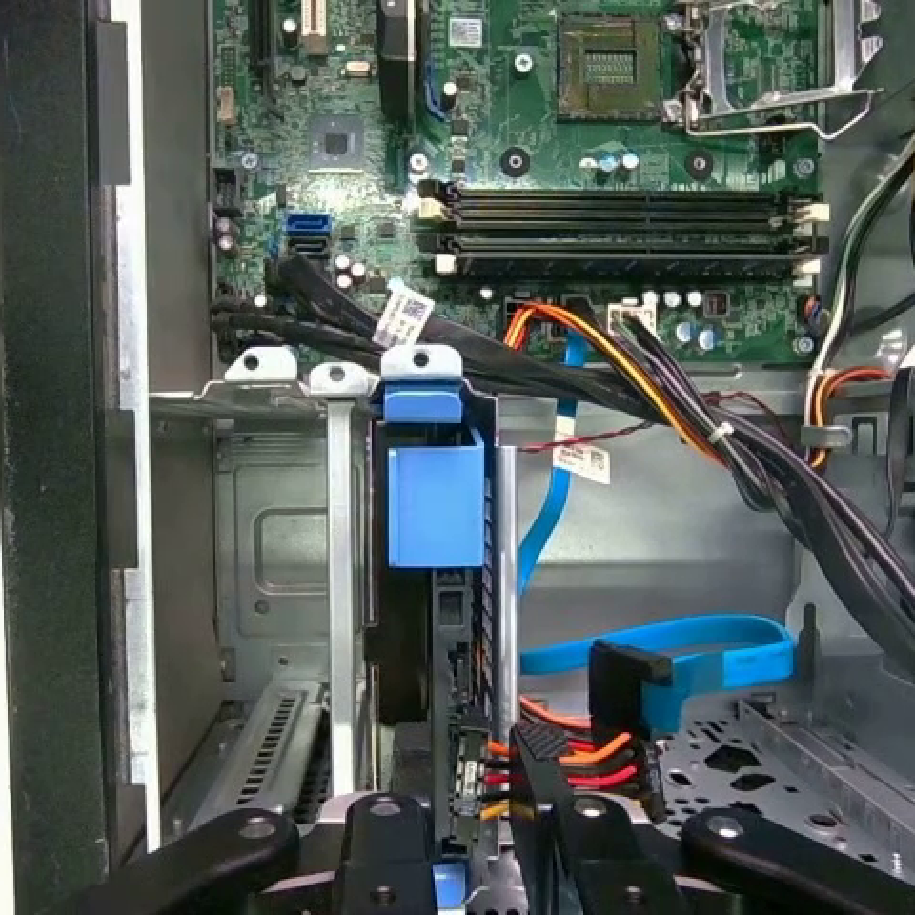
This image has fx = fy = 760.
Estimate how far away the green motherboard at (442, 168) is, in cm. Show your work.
Real size ≈ 24.5 cm
Edge pixels: (214, 158), (817, 187)
Apparent size = √((817 - 214)² + (187 - 158)²) = 604 px
Depth = focal length × real size / apparent size = 760 × 24.5 / 604 = 30.8 cm
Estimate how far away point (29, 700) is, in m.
0.145
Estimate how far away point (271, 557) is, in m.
0.316
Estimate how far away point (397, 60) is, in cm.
23.6
